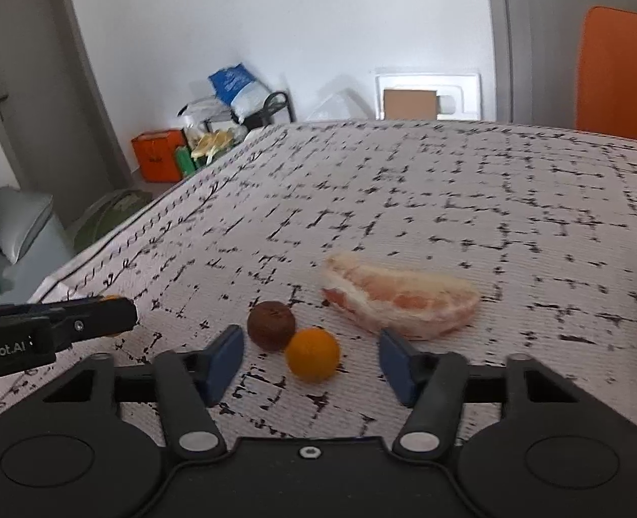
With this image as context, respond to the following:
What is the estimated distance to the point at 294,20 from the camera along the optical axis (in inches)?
58.48

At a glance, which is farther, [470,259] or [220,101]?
[220,101]

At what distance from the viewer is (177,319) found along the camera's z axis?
8.50 inches

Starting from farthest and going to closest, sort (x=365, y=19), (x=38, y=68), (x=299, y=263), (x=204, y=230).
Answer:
1. (x=38, y=68)
2. (x=365, y=19)
3. (x=204, y=230)
4. (x=299, y=263)

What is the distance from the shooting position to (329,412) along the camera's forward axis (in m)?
0.154

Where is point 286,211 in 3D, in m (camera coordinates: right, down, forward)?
(-0.025, -0.037, 0.292)

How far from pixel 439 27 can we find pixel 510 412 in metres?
1.595

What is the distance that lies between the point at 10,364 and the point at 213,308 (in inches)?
5.13

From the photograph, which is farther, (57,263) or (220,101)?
(220,101)

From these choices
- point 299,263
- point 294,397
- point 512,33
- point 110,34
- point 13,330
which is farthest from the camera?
point 110,34

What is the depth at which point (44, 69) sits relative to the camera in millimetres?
1695

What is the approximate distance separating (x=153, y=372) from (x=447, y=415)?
0.221 feet

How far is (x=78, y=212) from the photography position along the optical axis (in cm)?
219.2

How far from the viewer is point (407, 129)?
1.281 ft

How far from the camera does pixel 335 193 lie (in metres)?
0.300

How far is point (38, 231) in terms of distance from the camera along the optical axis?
1.185 m

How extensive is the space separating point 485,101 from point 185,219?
146.1 centimetres

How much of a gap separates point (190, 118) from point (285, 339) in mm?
1898

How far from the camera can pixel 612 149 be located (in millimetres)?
284

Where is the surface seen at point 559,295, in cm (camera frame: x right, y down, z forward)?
(12.9, 2.1, 17.2)

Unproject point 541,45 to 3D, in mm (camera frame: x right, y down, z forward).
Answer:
(872, -813, 1093)

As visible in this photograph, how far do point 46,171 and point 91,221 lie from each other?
47.4cm

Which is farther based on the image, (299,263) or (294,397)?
(299,263)
